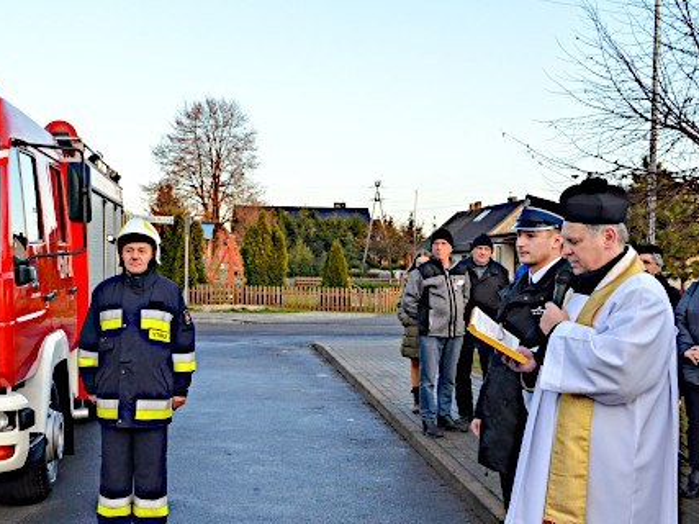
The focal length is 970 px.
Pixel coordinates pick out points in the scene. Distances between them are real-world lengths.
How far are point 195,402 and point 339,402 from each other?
1.76 m

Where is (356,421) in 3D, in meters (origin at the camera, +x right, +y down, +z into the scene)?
(0.07, 1.70, 10.33)

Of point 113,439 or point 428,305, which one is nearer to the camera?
point 113,439

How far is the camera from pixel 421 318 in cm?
891

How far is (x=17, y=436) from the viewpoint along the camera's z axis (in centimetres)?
546

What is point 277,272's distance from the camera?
1629 inches

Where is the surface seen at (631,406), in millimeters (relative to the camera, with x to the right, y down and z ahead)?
(992, 512, 3499)

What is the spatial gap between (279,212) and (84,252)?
51797 mm

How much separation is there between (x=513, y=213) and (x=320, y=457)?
45.5m

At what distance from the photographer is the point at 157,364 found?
16.9 feet

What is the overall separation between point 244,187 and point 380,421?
41098mm

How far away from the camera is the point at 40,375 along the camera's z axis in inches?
236

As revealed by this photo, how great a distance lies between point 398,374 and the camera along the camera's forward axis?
14248 mm

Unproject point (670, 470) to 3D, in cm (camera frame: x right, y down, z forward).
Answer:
(115, 75, 359)

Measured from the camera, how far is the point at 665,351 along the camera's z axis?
3.50 m

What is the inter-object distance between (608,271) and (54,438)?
13.7 feet

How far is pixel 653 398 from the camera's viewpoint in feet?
11.5

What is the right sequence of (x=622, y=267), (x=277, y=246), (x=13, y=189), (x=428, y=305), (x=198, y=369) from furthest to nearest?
(x=277, y=246), (x=198, y=369), (x=428, y=305), (x=13, y=189), (x=622, y=267)

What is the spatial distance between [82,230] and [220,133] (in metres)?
44.0

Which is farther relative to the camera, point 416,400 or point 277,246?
point 277,246

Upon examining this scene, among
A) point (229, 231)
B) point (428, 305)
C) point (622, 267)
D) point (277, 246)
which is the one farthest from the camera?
point (229, 231)

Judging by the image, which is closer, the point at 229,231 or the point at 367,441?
the point at 367,441

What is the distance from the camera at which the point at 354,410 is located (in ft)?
36.7
